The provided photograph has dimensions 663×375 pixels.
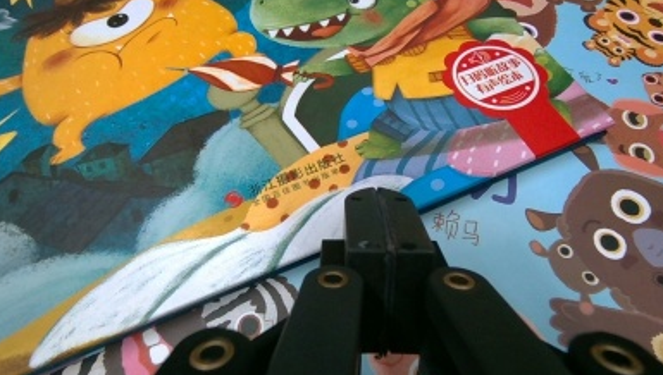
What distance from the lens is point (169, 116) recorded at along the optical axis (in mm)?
129

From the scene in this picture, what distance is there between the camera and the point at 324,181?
0.11 metres

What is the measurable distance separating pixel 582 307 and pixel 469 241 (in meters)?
0.03

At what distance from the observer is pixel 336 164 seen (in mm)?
112

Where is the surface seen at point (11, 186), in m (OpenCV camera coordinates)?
(-0.100, 0.000, 0.117)

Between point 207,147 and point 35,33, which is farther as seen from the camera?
point 35,33

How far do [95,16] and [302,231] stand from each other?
147 mm

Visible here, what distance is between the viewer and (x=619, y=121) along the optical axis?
0.13 metres

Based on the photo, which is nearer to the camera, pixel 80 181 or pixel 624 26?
pixel 80 181

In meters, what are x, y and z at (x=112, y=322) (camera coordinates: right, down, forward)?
(-0.059, 0.036, 0.100)

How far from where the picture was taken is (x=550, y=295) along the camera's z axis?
0.333 feet

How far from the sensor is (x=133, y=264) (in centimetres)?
10.0

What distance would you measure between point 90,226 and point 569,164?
149 mm

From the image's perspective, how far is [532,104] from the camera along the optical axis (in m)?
0.13

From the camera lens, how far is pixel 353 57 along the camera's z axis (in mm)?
139

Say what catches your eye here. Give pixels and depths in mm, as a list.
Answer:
- animal book [627,198]: 115 mm
- blue book [186,157]: 118 mm

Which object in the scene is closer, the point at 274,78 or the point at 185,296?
the point at 185,296

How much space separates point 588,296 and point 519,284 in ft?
0.06
